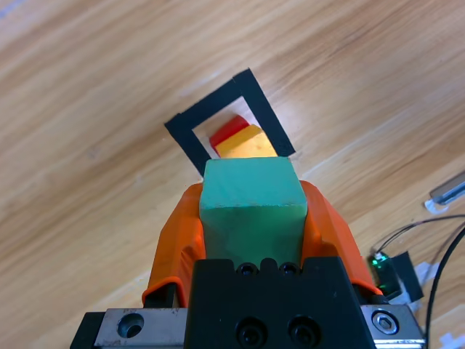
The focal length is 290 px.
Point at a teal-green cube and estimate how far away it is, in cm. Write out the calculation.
Pixel: (252, 199)
Endpoints: (200, 213), (306, 210)
Size in the image = sqrt((306 - 200)^2 + (213 - 210)^2) = 106 px
Actual size: about 4.1 cm
Distance = focal length * actual size / size in the image = 290 * 4.1 / 106 = 11.2 cm
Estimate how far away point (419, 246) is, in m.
0.378
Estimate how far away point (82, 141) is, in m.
0.287
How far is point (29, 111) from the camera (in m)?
0.273
